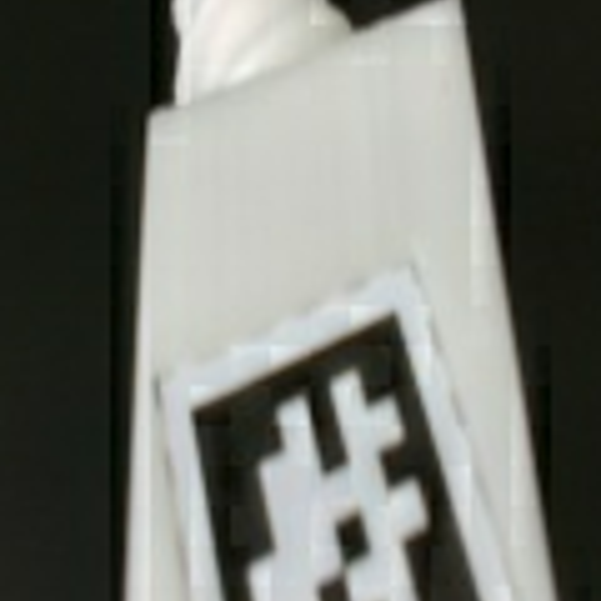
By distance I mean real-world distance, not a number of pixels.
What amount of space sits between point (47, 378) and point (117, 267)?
0.075 feet

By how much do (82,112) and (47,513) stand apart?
0.221ft

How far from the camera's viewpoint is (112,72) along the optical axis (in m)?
0.22

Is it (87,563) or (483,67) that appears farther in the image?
(483,67)

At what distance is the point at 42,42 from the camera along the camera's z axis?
225 millimetres

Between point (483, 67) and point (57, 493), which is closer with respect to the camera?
point (57, 493)

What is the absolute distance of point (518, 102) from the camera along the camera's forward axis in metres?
0.20

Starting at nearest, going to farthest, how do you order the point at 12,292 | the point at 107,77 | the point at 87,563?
1. the point at 87,563
2. the point at 12,292
3. the point at 107,77

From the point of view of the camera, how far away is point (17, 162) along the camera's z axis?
0.21 m

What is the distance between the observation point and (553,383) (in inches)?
6.99

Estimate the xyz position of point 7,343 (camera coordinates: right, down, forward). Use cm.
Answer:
(-7.2, 0.6, 19.3)

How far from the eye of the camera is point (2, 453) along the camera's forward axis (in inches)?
7.22

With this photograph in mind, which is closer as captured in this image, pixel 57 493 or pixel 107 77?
pixel 57 493

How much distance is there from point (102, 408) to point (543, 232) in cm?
10.7

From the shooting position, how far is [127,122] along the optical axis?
8.36 inches

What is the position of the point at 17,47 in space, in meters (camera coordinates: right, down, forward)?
(-0.081, -0.041, 0.225)

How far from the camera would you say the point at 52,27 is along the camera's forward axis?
22.6 centimetres

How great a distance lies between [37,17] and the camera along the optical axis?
228 millimetres

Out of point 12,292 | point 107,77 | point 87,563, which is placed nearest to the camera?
point 87,563

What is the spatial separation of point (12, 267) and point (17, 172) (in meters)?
0.02

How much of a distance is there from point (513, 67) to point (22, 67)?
0.442 feet

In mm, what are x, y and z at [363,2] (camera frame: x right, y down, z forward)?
(17, -46, 219)
